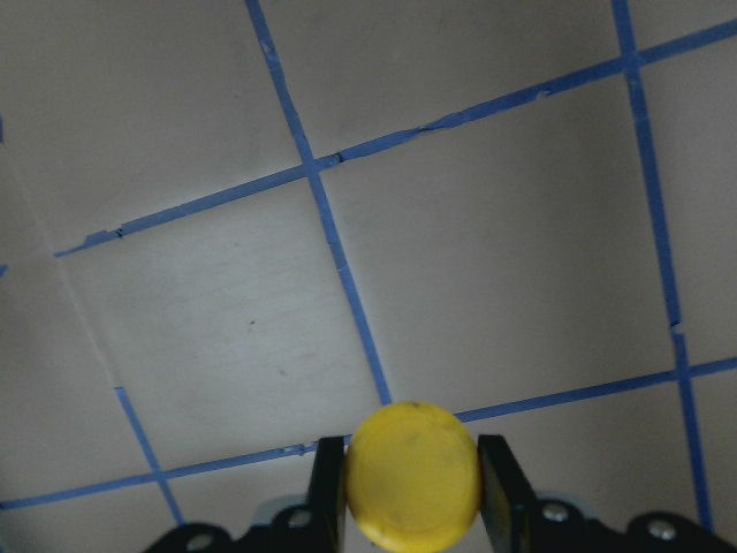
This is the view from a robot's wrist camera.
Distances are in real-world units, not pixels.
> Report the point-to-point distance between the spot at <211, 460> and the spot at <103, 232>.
About 238mm apart.
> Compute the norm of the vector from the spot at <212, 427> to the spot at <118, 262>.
Estimated: 177mm.
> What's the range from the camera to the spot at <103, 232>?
Around 464mm.
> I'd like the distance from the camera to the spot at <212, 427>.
About 510mm from the camera.
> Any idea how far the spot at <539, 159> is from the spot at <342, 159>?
I get 147mm.
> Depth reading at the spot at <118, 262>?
About 471mm from the camera.
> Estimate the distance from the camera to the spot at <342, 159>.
Roughly 415mm from the viewpoint.
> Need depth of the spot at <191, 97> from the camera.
I'd say 417mm.
